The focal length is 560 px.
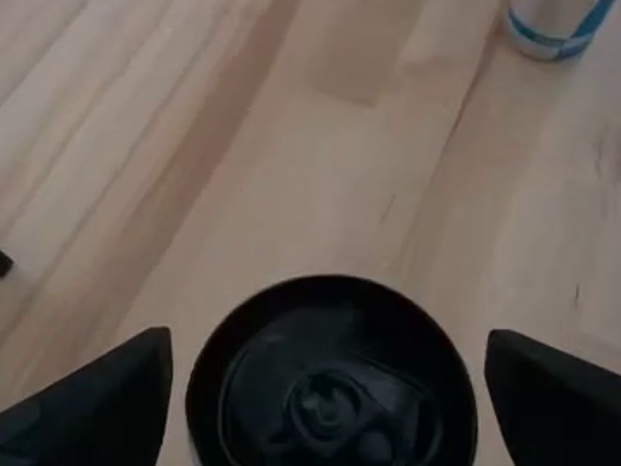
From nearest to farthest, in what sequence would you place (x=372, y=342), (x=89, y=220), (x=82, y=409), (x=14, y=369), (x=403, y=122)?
(x=82, y=409), (x=372, y=342), (x=14, y=369), (x=89, y=220), (x=403, y=122)

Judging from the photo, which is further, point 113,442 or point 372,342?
point 372,342

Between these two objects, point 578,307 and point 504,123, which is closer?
point 578,307

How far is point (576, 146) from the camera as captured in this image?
1.040 ft

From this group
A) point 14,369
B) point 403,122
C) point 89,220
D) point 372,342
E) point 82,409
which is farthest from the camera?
point 403,122

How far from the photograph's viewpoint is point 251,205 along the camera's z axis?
30.5cm

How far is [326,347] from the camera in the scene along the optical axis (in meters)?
0.106

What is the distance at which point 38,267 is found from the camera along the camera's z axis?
29.1 centimetres

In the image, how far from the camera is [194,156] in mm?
320

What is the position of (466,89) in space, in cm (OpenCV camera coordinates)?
(9.1, -8.4, 33.7)

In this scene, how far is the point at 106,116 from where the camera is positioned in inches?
13.18

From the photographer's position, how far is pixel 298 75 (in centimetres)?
34.5

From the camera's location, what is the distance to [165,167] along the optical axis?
31.8cm

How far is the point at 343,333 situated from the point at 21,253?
248mm

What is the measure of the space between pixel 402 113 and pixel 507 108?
0.061 m

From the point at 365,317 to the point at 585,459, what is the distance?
4.4 cm

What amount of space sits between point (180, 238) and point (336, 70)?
0.463 feet

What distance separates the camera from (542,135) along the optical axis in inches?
12.63

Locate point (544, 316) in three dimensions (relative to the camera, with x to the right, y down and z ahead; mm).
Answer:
(113, 41, 273)

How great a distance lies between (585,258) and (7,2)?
39.7cm

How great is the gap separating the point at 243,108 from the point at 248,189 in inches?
2.22

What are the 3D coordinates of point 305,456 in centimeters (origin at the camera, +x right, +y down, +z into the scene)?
(-0.1, 4.0, 9.7)
